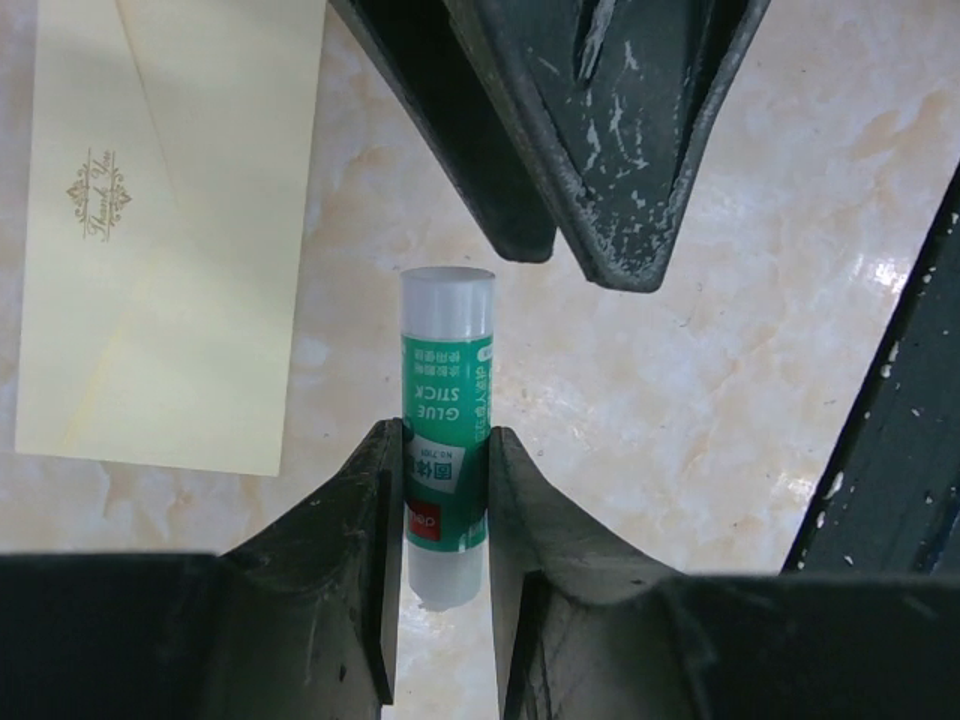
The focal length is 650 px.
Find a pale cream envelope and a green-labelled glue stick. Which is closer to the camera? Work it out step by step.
Pale cream envelope: at (174, 83), depth ≈ 25.9 cm
Green-labelled glue stick: at (449, 293), depth ≈ 12.5 cm
Depths: 12.5 < 25.9
Answer: green-labelled glue stick
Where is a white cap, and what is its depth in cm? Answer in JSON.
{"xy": [444, 573], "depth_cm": 14.5}
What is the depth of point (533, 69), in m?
0.090
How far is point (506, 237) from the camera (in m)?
0.141
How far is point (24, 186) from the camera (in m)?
0.260
